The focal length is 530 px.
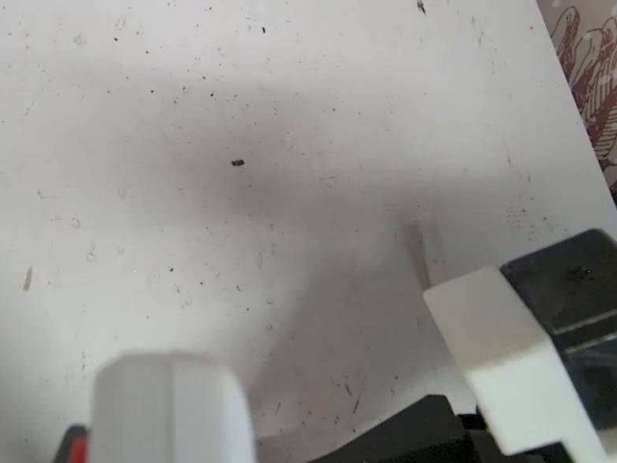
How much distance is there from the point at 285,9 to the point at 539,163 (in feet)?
1.086

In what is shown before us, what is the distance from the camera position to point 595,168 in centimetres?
70.0

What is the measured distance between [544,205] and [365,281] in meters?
0.286

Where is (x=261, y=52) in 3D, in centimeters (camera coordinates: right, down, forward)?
(-2.9, -10.1, 32.0)

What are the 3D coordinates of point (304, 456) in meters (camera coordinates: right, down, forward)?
(-0.007, 0.096, 0.278)

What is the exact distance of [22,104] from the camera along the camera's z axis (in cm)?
19.5

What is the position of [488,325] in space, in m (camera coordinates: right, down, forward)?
(0.039, 0.019, 0.151)

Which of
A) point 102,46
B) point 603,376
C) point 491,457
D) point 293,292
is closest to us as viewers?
point 603,376

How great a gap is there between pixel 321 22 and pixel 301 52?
4.0 cm

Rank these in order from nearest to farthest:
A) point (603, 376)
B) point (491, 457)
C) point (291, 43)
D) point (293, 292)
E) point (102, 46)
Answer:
point (603, 376), point (491, 457), point (102, 46), point (293, 292), point (291, 43)

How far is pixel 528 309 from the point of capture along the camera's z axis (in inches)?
5.93

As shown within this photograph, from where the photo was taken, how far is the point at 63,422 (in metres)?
0.189

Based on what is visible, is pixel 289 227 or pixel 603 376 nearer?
pixel 603 376

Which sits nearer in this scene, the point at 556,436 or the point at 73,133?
the point at 556,436

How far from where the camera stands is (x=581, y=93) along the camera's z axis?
77.6 cm

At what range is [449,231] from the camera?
0.430 metres

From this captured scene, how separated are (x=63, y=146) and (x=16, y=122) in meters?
0.022

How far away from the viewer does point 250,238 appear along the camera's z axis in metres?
0.280

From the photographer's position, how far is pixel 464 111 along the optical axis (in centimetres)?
50.1

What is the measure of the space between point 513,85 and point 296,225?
0.372 meters

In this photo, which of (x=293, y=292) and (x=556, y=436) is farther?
(x=293, y=292)

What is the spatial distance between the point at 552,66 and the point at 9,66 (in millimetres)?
646

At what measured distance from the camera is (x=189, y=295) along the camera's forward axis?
244 millimetres
